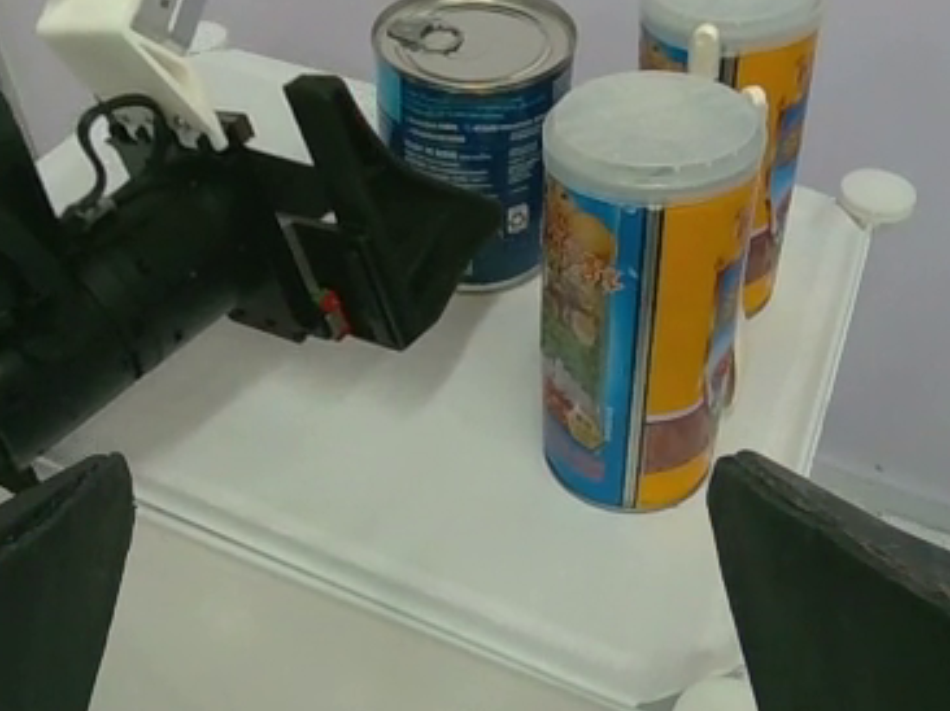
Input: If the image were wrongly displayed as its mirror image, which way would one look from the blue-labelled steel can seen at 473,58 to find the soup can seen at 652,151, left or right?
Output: left
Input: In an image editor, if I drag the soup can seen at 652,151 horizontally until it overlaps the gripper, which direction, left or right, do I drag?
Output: left
